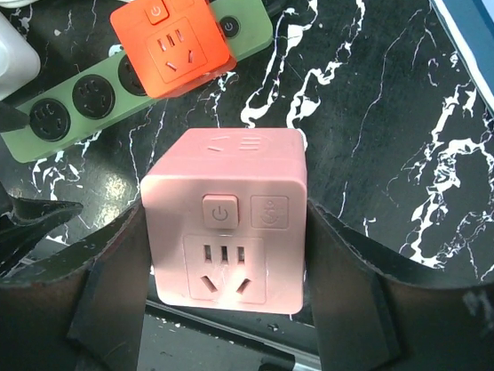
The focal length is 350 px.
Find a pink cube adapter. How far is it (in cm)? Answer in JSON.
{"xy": [226, 221], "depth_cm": 12.1}
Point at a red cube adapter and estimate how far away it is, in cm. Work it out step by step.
Position in the image: (172, 32)
Edges: (129, 60), (215, 16)
Span in pixels = sqrt((215 - 129)^2 + (60 - 16)^2) = 97 px
Physical span: about 6.0 cm
Distance from the camera = focal length * physical span / span in pixels = 350 * 6.0 / 97 = 21.6 cm
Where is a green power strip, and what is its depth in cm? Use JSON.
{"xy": [80, 104], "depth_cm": 28.9}
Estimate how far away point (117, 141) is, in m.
0.323
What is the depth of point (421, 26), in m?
0.285
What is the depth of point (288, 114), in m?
0.306
